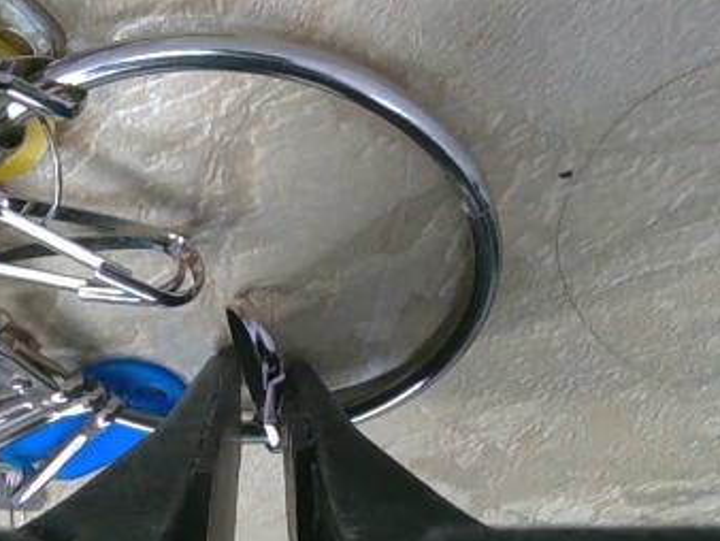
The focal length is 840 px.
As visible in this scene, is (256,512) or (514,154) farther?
(256,512)

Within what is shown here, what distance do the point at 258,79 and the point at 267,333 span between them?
0.156ft

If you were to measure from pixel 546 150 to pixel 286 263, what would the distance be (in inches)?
1.63

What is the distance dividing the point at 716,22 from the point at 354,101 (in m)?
0.042

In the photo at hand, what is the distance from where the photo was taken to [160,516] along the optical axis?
81mm

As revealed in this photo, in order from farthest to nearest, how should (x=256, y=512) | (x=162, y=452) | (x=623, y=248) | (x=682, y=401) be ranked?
(x=256, y=512) → (x=682, y=401) → (x=623, y=248) → (x=162, y=452)

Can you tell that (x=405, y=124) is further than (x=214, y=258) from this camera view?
No

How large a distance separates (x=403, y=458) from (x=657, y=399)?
48mm

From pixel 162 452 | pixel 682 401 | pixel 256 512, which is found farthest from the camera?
pixel 256 512

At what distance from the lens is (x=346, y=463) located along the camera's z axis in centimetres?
9.8

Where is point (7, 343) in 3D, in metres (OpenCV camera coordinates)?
(-0.060, 0.012, 0.136)

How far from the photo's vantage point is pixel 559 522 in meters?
0.180

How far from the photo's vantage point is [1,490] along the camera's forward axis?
0.168 meters

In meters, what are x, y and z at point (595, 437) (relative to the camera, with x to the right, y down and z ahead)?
(0.043, 0.031, 0.158)

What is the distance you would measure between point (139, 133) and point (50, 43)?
0.67 inches

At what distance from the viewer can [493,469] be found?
0.549 ft

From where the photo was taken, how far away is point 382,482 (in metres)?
0.093

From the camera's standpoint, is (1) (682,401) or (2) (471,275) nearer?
(2) (471,275)

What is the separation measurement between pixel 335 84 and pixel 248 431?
73mm

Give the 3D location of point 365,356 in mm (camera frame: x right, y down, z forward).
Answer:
(1, 15, 144)

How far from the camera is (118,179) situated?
0.118 meters

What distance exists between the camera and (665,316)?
0.135 m

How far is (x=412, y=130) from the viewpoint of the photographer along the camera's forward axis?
10.8 cm
